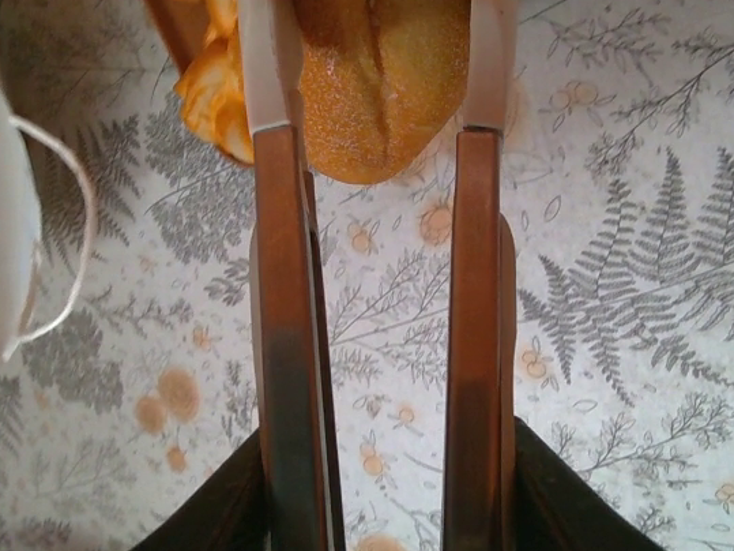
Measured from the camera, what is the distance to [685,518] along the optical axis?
0.233 m

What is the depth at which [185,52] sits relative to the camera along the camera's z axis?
30.5 cm

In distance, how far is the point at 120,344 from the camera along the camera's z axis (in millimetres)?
399

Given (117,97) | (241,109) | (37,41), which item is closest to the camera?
(241,109)

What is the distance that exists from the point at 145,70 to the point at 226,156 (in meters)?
0.094

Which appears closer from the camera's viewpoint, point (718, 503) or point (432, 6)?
point (432, 6)

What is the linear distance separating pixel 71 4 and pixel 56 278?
20.2 cm

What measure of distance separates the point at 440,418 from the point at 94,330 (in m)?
0.283

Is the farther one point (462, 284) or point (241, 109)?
point (241, 109)

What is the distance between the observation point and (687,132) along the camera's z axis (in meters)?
0.203

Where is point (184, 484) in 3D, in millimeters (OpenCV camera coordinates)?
(-136, 155, 397)

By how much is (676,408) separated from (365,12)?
20.8 centimetres

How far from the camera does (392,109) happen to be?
0.133 m

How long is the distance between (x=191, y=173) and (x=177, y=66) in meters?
0.063

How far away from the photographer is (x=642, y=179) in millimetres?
214

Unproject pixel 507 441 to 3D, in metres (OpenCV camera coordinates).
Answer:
(0.020, 0.023, 0.074)

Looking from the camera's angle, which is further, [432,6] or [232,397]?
[232,397]

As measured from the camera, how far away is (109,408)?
0.423 metres

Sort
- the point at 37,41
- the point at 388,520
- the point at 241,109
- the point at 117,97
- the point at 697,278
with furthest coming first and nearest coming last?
the point at 37,41 → the point at 117,97 → the point at 388,520 → the point at 241,109 → the point at 697,278

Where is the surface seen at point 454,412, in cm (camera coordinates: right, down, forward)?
(1.2, 1.9, 7.5)

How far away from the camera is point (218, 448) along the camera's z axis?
37.0 cm

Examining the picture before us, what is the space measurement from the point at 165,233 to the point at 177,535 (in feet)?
1.046

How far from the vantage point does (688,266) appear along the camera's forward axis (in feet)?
0.697
